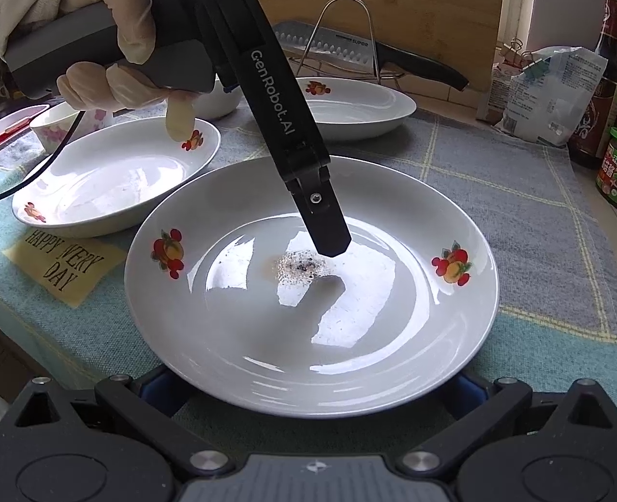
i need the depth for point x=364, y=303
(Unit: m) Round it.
It's about 0.17 meters away.
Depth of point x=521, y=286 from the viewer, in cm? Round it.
Depth: 19 centimeters.
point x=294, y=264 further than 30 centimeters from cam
No
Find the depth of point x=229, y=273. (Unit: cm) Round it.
Looks like 19 centimeters.
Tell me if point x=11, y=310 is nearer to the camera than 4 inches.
No
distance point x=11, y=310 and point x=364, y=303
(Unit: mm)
approx 216 millimeters
